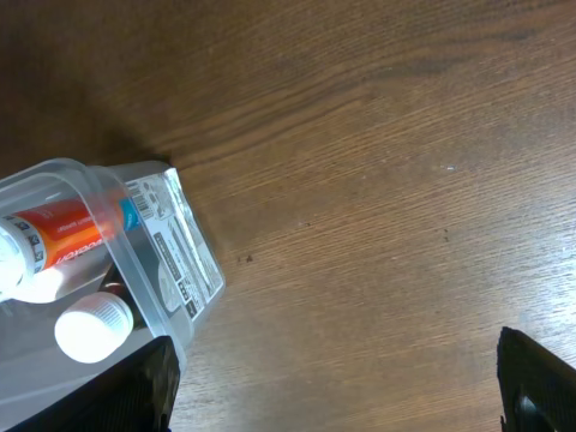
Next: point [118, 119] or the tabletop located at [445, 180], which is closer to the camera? tabletop located at [445, 180]
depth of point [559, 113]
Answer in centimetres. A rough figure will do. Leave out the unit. 22
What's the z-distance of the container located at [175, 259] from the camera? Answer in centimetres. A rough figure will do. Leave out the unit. 24
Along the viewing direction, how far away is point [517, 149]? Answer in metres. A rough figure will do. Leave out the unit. 0.23
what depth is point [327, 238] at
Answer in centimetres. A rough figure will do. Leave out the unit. 28
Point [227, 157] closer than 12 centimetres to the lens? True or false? False.
